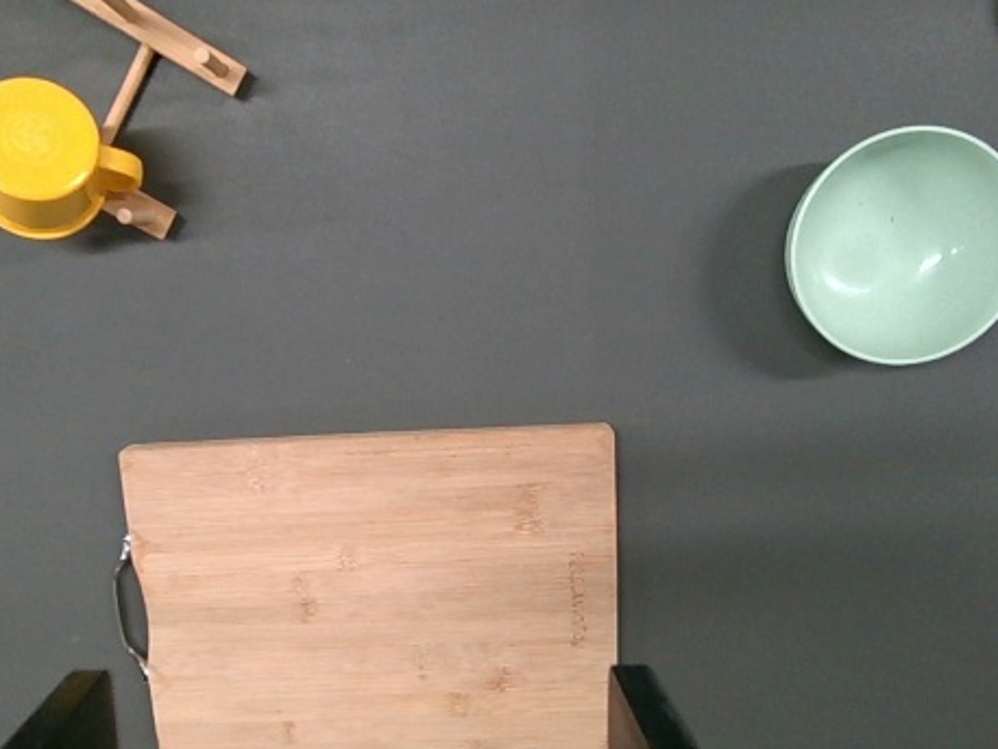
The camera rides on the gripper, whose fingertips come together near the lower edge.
1. For the next grasp on the wooden cutting board at column 364, row 595, shift left or shift right? Use a full sentence.
To center on the wooden cutting board at column 364, row 595, the arm must translate left.
2. Along the approach direction, how far must the gripper still advance to reach the wooden cutting board at column 364, row 595? Use a full sentence.
Only counting the approach direction, the wooden cutting board at column 364, row 595 is forward of the fingertip plane by 0.409 m.
